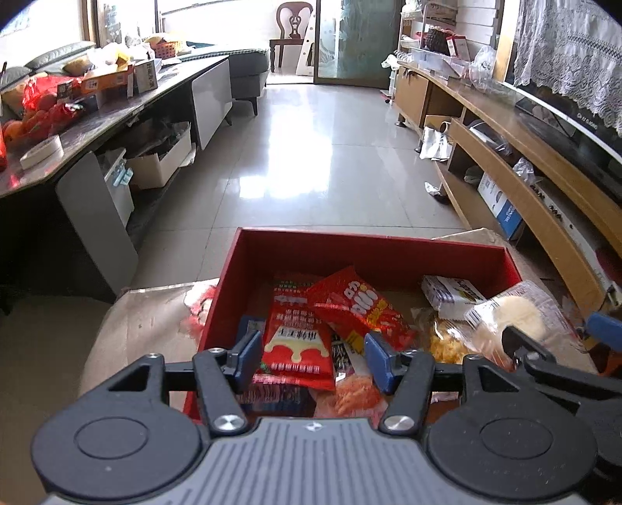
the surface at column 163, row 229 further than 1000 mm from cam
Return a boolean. False
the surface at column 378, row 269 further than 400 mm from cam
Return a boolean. False
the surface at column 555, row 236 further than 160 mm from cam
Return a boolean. True
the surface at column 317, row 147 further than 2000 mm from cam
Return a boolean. False
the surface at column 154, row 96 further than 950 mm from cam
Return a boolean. False
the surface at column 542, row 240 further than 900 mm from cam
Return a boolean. False
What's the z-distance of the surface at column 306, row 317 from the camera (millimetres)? 243 mm.
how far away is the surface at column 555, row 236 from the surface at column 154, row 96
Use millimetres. 847 mm.
